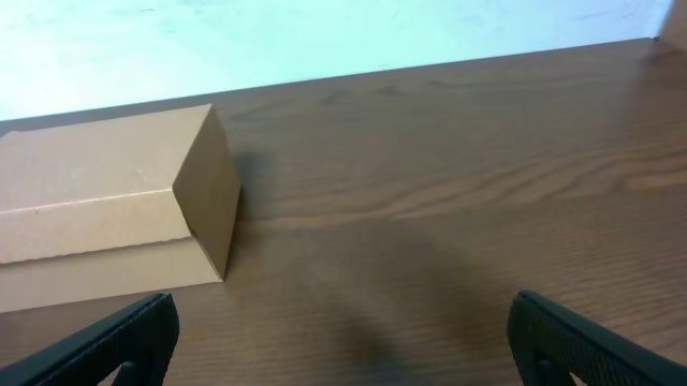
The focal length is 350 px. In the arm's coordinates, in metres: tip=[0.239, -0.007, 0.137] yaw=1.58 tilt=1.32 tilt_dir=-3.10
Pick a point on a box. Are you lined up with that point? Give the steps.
Box: at (120, 187)
Where the gripper would land if lowered vertically: below the picture
Error right in the picture ≈ -0.154 m
Error up in the picture ≈ 0.129 m
Picture right, in the arm's axes = (cos(yaw), sin(yaw)) = (cos(1.58), sin(1.58)) = (-0.009, 1.000)
Picture up, in the arm's axes = (-sin(yaw), cos(yaw)) = (-1.000, -0.009)
Move = error right × picture right + error up × picture up = -0.154 × (-0.009, 1.000) + 0.129 × (-1.000, -0.009) = (-0.128, -0.155) m
Target = tip + move = (0.239, -0.007) + (-0.128, -0.155) = (0.111, -0.162) m
Length of the move = √((-0.128)² + (-0.155)²) = 0.201 m
Lined up (within 0.02 m)? 0.201 ≥ 0.02, so no
